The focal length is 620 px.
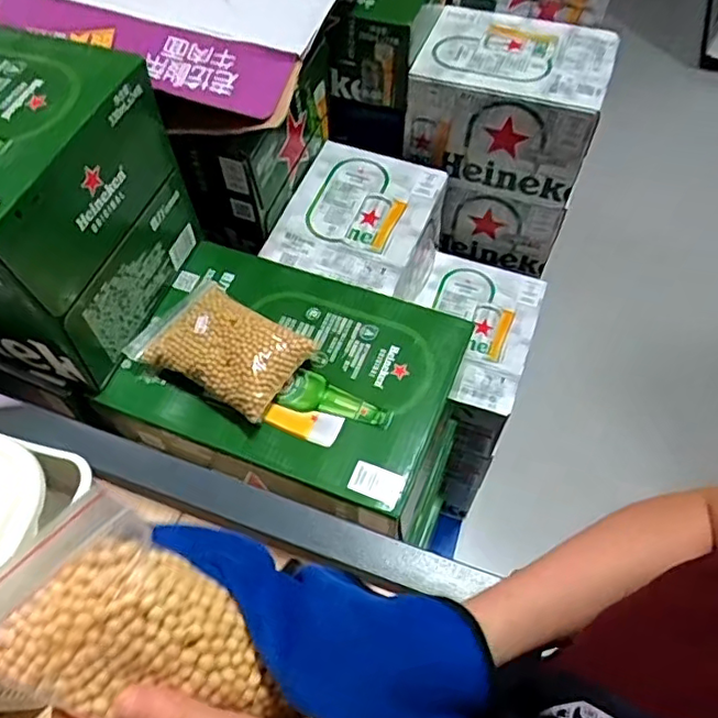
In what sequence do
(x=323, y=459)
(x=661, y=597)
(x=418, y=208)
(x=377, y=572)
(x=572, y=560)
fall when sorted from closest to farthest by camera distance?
(x=661, y=597) → (x=572, y=560) → (x=377, y=572) → (x=323, y=459) → (x=418, y=208)

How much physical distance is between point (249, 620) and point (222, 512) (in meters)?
0.266

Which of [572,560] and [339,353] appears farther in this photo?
[339,353]

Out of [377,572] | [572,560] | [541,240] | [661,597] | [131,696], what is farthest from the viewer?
[541,240]

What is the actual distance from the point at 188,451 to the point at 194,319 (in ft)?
0.477

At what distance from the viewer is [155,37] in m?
0.672

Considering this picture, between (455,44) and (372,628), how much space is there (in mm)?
830

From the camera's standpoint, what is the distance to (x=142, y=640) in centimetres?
25.6

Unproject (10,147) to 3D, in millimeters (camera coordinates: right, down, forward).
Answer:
(-288, -173, 510)

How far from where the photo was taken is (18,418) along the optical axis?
601mm

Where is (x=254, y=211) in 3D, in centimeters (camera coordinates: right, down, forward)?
(-13.0, -18.1, 77.4)

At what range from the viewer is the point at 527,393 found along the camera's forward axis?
2.143 metres

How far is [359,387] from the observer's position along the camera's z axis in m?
0.656

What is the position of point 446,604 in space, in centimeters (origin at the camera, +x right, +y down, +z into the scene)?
(4.6, 12.9, 32.0)

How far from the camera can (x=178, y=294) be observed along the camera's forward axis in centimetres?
73.1

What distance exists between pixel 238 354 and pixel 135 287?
0.145 m

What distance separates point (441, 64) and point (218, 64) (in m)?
0.339

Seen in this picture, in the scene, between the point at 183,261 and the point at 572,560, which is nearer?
the point at 572,560

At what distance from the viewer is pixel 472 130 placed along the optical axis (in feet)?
2.830

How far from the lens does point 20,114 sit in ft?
1.758

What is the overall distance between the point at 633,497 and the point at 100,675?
2469mm

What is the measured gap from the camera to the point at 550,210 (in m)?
0.920

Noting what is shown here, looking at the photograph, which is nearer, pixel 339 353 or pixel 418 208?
pixel 339 353
